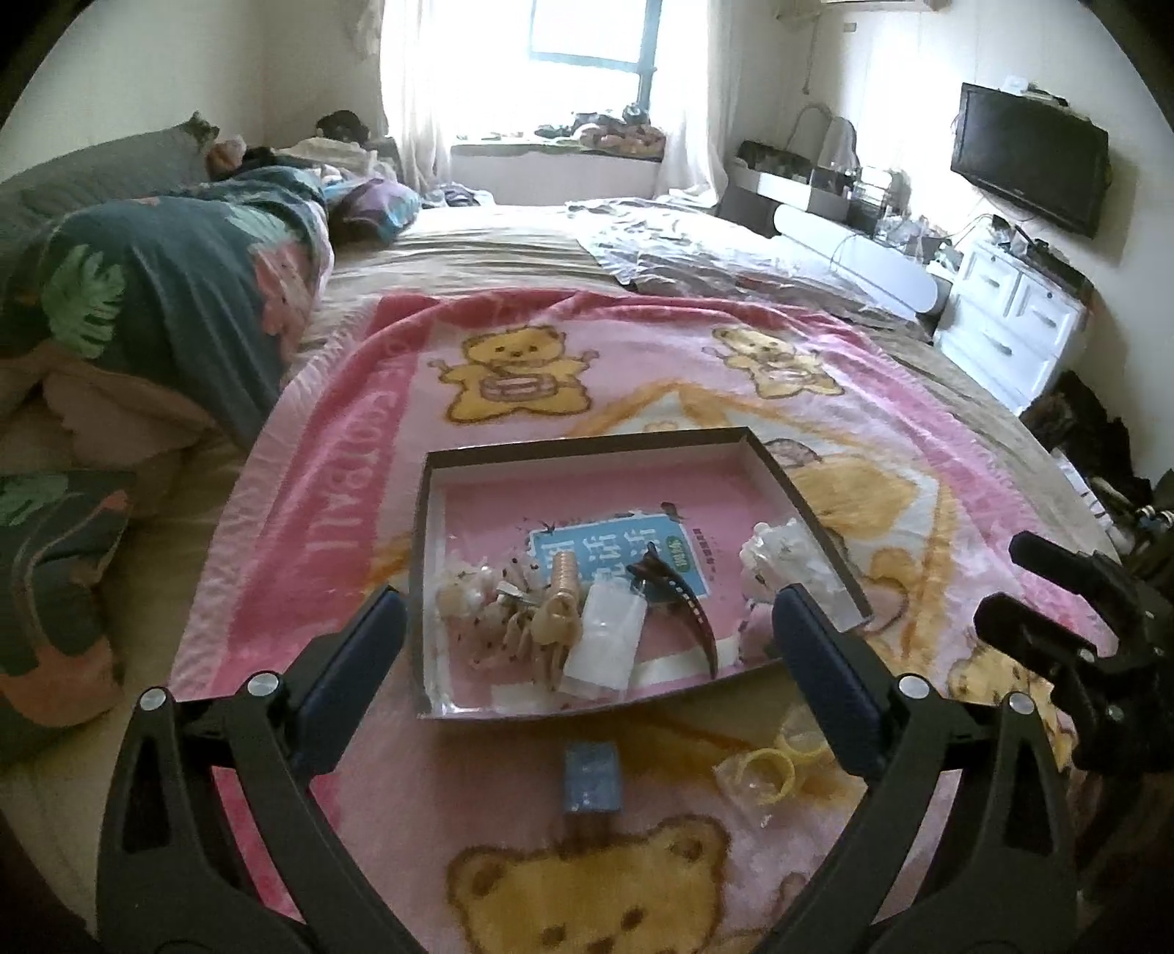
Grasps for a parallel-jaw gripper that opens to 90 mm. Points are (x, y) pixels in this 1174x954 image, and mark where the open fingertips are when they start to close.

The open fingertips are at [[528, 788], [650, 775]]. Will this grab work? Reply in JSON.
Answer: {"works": true}

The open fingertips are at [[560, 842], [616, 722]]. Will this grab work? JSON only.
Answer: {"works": false, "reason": "blocked"}

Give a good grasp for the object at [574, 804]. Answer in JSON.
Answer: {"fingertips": [[544, 783], [635, 778]]}

